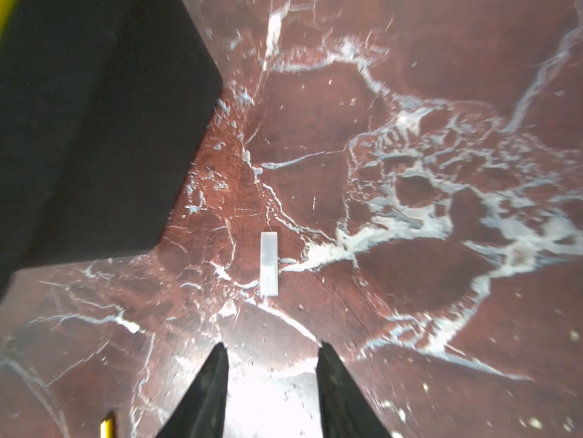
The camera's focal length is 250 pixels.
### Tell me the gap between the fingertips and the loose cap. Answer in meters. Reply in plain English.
The loose cap is located 0.079 metres from the end effector's fingertips.

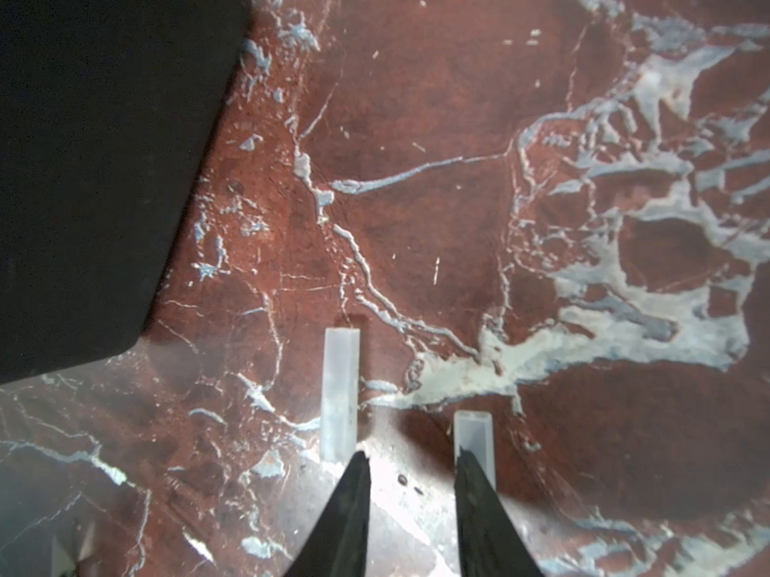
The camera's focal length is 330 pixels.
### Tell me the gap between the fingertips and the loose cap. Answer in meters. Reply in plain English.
The loose cap is located 0.031 metres from the end effector's fingertips.

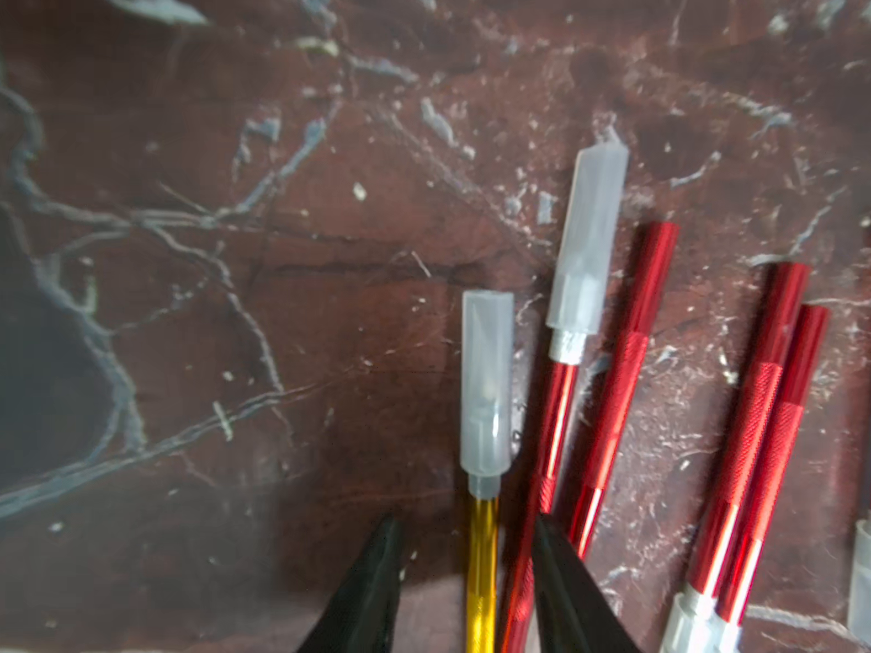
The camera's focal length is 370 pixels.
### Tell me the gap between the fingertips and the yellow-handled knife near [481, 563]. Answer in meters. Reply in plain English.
The yellow-handled knife near [481, 563] is located 0.010 metres from the end effector's fingertips.

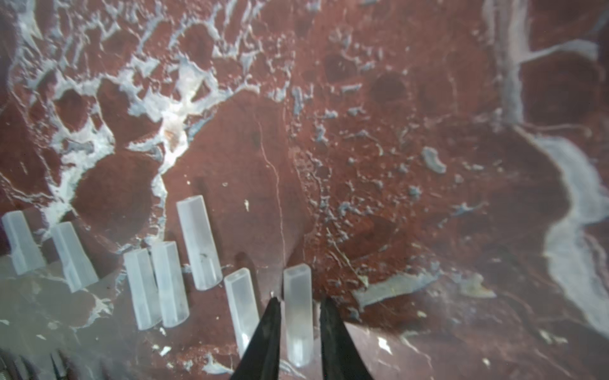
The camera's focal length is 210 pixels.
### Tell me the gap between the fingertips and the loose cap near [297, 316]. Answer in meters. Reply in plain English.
The loose cap near [297, 316] is located 0.003 metres from the end effector's fingertips.

